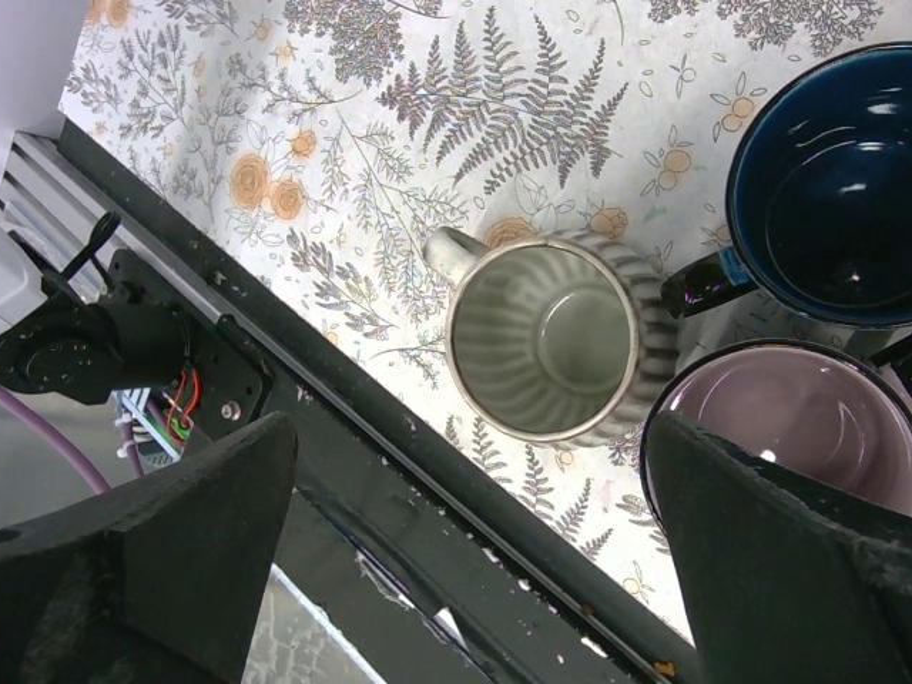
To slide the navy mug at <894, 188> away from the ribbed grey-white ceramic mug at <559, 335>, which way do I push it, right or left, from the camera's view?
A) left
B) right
B)
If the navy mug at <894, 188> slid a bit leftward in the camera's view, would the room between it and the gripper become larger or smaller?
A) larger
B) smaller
B)
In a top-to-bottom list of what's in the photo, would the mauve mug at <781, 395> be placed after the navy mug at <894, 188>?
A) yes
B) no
A)
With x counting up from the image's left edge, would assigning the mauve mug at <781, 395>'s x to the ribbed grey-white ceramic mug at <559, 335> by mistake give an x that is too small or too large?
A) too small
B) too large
B)
